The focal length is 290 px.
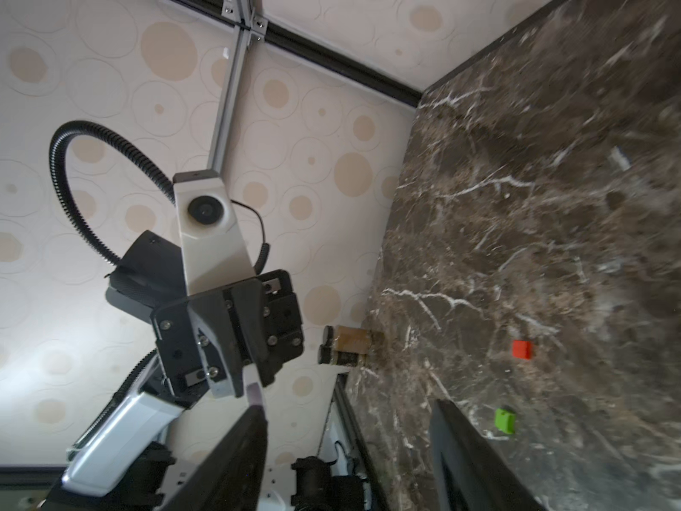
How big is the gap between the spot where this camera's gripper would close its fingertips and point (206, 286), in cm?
15.4

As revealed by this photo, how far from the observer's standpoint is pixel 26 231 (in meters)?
0.60

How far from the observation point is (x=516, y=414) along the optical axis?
0.942ft

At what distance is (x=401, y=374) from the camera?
506 mm

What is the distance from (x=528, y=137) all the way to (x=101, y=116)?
768 mm

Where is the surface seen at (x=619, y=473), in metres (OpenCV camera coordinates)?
(0.206, 0.149, 0.203)

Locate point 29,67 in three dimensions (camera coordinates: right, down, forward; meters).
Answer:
(-0.582, -0.329, 0.557)

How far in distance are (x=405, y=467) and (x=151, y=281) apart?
0.43 m

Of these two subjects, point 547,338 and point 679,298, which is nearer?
point 679,298

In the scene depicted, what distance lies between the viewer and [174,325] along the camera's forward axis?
20.1 cm

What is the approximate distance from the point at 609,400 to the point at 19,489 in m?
1.12

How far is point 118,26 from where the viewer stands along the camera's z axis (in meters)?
0.57

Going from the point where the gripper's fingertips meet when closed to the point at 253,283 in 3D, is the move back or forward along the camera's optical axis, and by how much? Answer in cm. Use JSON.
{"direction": "forward", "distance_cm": 11.4}

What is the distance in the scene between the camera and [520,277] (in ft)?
1.03

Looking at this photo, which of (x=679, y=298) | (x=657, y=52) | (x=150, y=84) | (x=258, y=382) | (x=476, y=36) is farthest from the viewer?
(x=150, y=84)

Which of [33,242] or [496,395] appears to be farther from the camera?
[33,242]

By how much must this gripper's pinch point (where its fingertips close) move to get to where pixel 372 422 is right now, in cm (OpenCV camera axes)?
(6.2, 26.2, 48.0)

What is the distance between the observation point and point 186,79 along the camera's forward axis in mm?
617

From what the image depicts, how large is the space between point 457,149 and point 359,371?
1.621 feet

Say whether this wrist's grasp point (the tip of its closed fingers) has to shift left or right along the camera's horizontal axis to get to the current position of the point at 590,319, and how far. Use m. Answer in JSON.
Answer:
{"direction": "right", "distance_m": 0.213}

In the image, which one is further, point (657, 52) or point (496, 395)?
point (496, 395)

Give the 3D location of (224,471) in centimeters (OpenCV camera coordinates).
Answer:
(-2.7, 4.6, 6.7)

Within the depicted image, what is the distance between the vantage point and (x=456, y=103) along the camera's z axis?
510mm

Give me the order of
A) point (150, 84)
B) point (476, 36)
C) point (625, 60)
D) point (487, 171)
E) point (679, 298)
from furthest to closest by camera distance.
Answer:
point (150, 84)
point (476, 36)
point (487, 171)
point (625, 60)
point (679, 298)

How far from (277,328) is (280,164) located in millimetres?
533

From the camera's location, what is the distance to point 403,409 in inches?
18.96

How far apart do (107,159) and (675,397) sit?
0.87m
